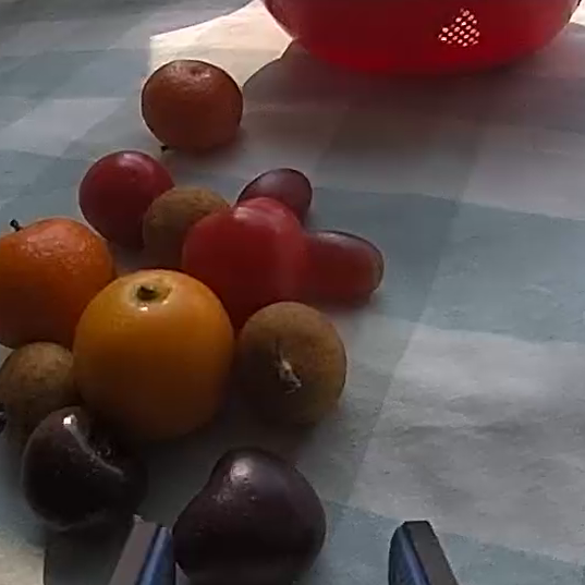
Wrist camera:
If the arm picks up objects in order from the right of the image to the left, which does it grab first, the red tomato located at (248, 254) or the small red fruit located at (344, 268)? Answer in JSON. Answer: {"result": "the small red fruit"}
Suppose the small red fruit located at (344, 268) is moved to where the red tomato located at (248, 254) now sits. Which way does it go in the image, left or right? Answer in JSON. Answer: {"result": "left"}
